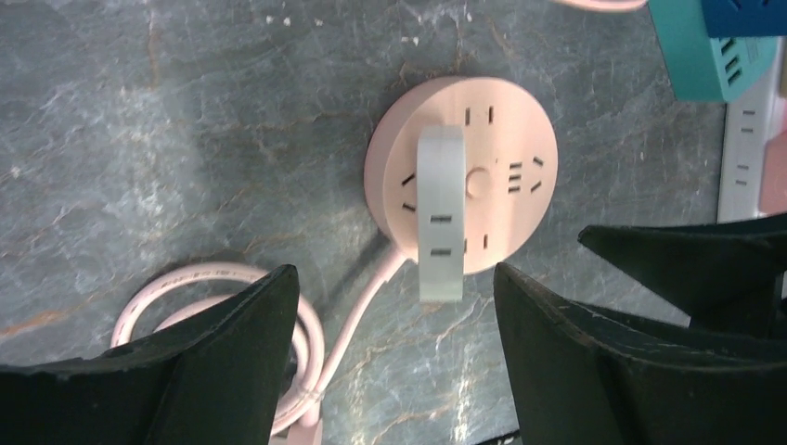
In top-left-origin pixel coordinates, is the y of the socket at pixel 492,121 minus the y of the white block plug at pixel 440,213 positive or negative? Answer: Negative
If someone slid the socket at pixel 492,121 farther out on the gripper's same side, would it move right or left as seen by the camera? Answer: Right
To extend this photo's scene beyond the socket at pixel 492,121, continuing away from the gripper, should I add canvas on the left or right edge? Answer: Right
